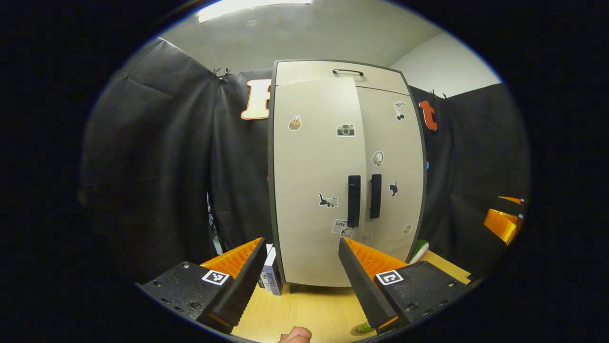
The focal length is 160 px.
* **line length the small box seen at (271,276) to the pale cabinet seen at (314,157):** 510 millimetres
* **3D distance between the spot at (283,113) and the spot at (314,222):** 359 millimetres
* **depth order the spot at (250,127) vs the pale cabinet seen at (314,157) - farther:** The spot at (250,127)
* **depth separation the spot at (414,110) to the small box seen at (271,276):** 60 millimetres
